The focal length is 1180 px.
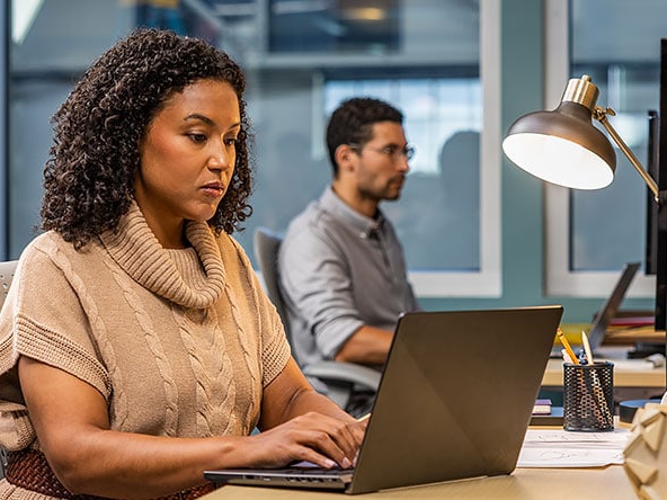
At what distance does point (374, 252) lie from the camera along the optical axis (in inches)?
135

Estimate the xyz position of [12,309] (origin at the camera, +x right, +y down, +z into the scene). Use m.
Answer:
(-0.43, 0.08, 1.59)

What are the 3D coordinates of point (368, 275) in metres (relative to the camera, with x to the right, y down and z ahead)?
(0.10, 0.07, 3.37)

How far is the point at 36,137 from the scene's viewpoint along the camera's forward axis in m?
4.31

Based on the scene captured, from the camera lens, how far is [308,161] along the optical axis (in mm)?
4174

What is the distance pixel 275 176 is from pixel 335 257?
3.26 ft

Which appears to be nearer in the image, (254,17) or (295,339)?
(295,339)

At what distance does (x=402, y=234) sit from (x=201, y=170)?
245 centimetres

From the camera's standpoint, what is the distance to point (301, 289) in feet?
10.5

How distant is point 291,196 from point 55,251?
8.43 ft

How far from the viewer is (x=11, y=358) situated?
5.11 ft

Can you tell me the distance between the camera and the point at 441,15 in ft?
13.4

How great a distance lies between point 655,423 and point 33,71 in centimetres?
359

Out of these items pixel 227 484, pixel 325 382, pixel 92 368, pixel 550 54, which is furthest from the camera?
pixel 550 54

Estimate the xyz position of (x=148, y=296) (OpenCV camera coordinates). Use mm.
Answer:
(-263, 66, 1673)

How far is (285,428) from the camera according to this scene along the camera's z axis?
1378 millimetres

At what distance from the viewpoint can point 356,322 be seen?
314 centimetres

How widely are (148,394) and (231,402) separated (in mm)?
153

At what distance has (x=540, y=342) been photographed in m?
1.36

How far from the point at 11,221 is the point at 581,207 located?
6.70 ft

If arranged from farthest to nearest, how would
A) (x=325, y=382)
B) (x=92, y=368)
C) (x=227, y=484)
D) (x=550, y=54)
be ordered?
(x=550, y=54), (x=325, y=382), (x=92, y=368), (x=227, y=484)

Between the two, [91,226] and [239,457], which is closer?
[239,457]

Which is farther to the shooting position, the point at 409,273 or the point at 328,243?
the point at 409,273
